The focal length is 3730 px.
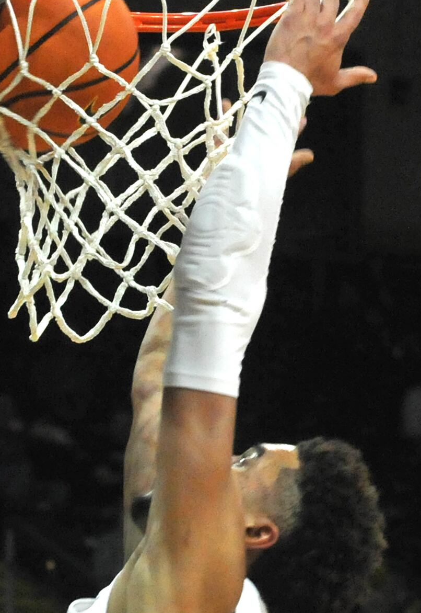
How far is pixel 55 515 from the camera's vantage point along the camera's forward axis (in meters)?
22.3

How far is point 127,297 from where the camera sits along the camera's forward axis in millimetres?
25725

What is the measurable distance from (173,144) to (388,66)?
20.4 m

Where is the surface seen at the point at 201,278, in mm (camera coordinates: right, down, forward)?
(-11, -33, 4429)

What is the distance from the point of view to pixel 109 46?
607 centimetres

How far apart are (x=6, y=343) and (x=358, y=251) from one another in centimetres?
372

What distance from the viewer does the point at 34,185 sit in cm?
599

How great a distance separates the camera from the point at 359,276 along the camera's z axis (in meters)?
26.7

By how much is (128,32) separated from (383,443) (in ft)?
61.4

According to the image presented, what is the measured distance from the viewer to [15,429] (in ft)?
74.8

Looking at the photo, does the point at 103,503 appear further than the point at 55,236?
Yes

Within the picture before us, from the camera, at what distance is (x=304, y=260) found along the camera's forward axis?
26907 millimetres

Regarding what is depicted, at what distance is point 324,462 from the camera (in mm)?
4966

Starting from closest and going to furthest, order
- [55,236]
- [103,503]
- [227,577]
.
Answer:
[227,577] → [55,236] → [103,503]

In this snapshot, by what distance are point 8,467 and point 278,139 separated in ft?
58.5

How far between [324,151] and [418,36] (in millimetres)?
1141

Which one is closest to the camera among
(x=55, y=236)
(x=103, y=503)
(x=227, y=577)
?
(x=227, y=577)

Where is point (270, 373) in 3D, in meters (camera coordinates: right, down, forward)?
(0.41, 0.45, 25.26)

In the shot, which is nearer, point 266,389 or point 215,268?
point 215,268

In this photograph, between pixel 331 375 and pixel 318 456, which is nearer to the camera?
pixel 318 456

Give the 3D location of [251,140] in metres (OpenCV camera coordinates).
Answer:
(0.05, -0.20, 4.59)

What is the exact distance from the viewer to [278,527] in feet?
16.1

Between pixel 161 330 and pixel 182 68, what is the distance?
42 cm
